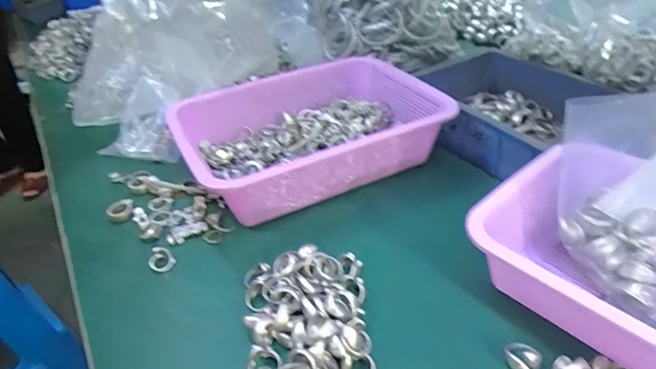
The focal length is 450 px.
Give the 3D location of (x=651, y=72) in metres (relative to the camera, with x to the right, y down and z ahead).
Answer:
(0.366, -0.127, 0.506)

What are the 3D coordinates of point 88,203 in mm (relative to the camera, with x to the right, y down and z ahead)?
(-286, 23, 535)

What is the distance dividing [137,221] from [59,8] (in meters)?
0.990

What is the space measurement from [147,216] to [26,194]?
5.263ft

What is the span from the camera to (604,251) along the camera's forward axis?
0.355m

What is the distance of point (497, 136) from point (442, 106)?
7.0 cm

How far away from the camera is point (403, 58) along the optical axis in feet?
2.302

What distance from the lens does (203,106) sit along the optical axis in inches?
22.87

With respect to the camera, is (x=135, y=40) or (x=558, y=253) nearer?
(x=558, y=253)

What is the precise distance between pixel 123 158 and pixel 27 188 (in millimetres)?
1459

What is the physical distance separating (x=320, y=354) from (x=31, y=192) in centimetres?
184.5

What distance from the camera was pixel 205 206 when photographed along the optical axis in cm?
51.2

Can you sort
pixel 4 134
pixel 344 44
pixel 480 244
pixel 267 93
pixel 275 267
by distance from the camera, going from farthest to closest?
1. pixel 4 134
2. pixel 344 44
3. pixel 267 93
4. pixel 275 267
5. pixel 480 244

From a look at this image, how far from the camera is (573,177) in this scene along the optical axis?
1.298 ft

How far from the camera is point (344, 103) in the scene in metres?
0.588

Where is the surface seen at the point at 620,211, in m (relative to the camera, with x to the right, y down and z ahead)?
(0.242, 0.022, 0.370)

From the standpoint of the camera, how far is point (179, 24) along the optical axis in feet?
2.087

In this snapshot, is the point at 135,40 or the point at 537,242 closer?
the point at 537,242

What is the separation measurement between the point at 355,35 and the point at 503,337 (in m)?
0.495

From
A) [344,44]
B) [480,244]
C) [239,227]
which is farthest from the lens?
[344,44]

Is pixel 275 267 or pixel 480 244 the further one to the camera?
pixel 275 267

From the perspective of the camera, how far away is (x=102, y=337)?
0.388m

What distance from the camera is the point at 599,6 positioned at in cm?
51.5
